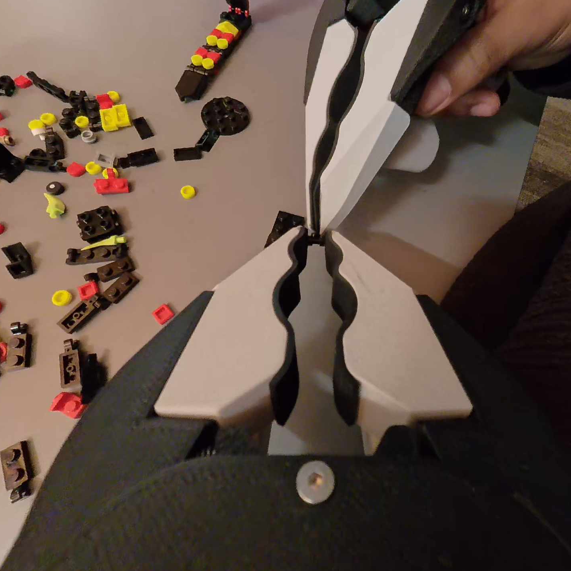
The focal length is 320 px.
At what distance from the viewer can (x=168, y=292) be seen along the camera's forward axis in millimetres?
181

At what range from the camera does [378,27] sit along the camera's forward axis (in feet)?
0.40

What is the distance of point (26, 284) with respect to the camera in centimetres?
18.2

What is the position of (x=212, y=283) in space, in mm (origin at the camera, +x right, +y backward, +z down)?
(-38, -182, -2)

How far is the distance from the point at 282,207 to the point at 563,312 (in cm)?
14.9

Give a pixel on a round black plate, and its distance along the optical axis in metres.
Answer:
(225,116), 0.218 metres

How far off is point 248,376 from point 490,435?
49 millimetres

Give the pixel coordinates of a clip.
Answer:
[314, 239]

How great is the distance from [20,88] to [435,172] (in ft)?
0.93

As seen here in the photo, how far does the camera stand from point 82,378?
16.1cm

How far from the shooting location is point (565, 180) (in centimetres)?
102.3

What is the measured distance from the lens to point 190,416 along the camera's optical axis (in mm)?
68

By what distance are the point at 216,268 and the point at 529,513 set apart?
163 mm

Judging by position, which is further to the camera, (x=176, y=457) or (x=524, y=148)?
(x=524, y=148)

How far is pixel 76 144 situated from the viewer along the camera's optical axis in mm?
211

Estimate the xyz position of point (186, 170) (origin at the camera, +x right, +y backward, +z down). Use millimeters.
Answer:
(-61, -206, -74)

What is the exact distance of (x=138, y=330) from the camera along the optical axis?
0.17 m
